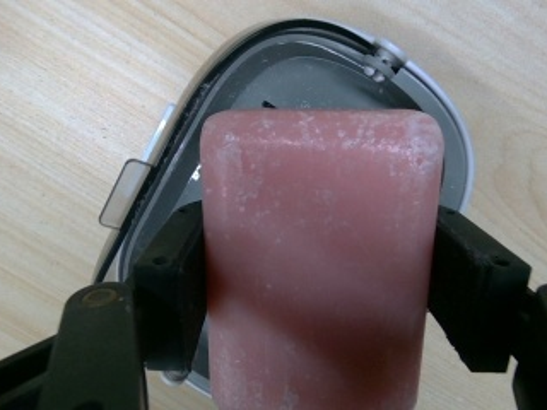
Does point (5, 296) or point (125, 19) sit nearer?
point (125, 19)

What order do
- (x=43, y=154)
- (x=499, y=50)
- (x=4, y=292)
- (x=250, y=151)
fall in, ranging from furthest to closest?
(x=4, y=292), (x=43, y=154), (x=499, y=50), (x=250, y=151)

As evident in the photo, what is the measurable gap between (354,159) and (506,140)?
0.363 ft

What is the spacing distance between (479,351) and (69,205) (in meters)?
0.171

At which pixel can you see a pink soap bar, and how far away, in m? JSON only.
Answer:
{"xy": [318, 248], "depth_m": 0.072}

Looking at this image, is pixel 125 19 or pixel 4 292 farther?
pixel 4 292

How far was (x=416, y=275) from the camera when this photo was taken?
0.244ft

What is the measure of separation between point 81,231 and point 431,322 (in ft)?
0.554

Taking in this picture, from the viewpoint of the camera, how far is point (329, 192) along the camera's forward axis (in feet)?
0.229

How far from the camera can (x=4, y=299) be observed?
19.2 cm

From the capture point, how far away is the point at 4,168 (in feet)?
0.561

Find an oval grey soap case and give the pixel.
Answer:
(424, 110)

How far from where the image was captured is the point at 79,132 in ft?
0.534

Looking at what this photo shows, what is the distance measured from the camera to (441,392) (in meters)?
0.181

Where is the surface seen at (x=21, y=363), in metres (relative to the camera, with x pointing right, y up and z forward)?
(-0.042, -0.027, 0.063)

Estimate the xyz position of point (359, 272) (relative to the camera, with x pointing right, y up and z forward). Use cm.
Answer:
(1.7, -1.3, 7.3)

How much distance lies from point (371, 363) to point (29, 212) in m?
0.170

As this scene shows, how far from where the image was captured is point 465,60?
138 millimetres

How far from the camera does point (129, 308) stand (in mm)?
64
